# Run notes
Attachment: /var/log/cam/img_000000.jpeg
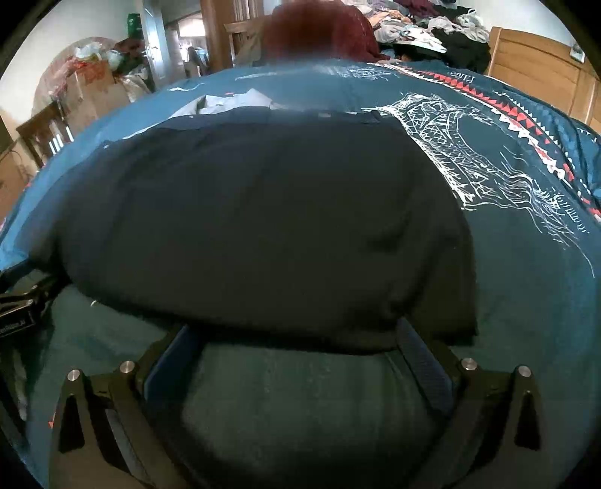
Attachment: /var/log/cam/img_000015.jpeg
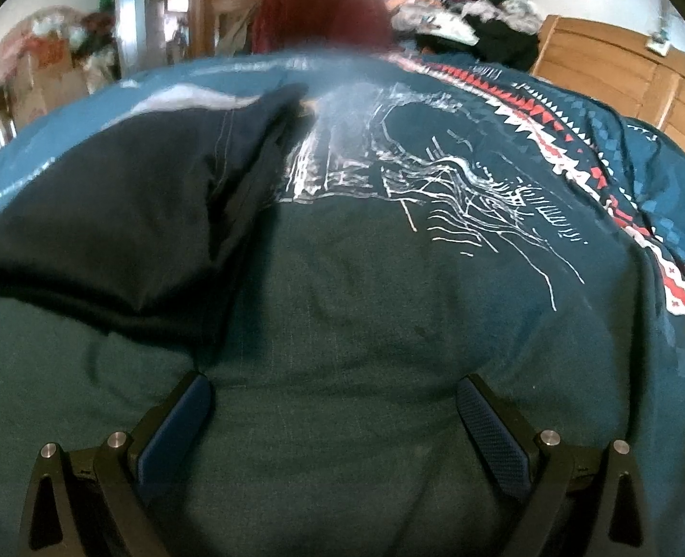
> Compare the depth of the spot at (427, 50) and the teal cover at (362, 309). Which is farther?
spot at (427, 50)
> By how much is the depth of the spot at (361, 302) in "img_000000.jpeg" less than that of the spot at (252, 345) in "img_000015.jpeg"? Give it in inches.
1.0
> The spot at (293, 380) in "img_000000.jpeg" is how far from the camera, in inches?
3.6
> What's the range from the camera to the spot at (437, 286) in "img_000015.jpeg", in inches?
5.8
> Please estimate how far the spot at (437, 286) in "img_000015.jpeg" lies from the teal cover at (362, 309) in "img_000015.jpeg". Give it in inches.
1.6
